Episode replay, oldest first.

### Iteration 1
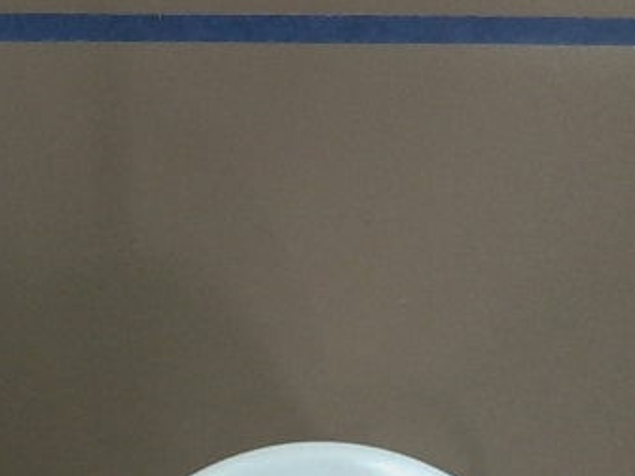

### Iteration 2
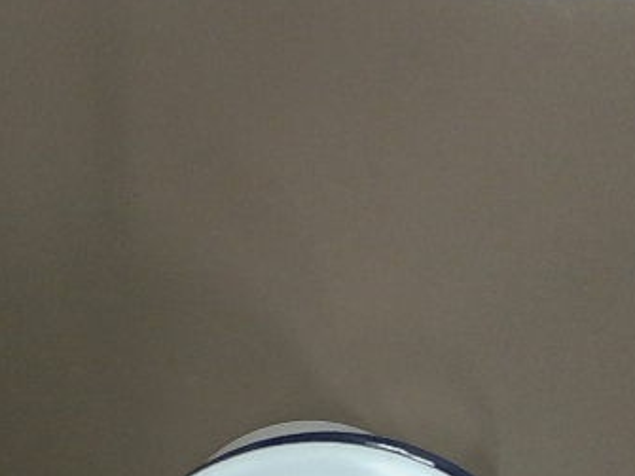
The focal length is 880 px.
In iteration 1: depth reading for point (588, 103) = 31 cm
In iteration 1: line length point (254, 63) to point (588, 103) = 11 cm
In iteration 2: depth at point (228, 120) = 30 cm
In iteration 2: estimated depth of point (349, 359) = 29 cm
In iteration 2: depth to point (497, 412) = 29 cm
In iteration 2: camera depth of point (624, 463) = 29 cm
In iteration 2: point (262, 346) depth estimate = 29 cm
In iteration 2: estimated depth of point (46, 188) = 29 cm
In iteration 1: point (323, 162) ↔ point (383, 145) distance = 2 cm
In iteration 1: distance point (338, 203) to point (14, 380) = 12 cm
